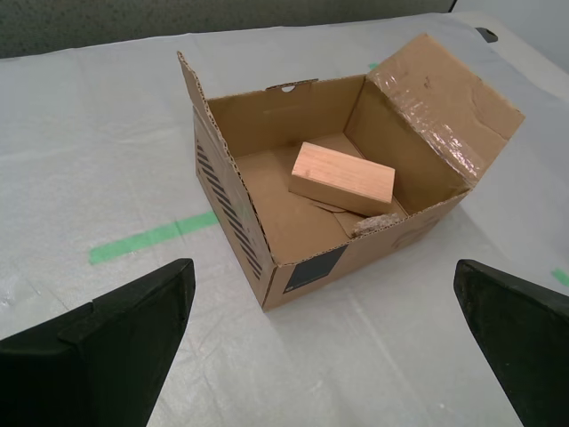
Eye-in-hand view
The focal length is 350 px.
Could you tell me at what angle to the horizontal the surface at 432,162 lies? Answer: 88 deg
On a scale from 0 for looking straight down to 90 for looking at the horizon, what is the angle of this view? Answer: 36 deg
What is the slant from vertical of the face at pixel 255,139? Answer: 1 deg
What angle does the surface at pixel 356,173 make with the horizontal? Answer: 3 deg
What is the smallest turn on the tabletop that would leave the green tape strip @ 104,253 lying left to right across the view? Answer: 28 deg
